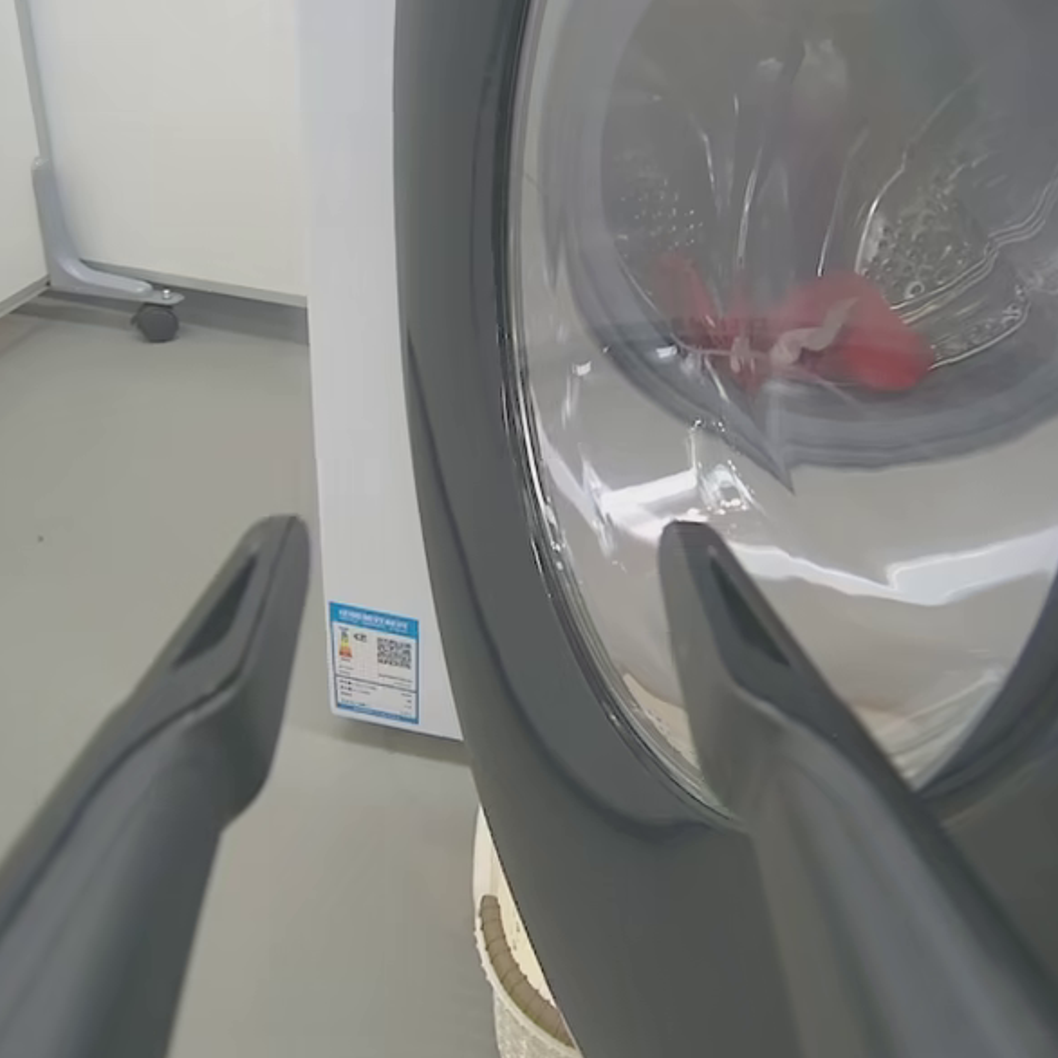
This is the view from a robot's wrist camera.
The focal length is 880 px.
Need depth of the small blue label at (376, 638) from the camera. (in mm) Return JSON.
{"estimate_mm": 581}
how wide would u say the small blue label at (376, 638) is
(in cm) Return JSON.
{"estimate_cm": 6.5}
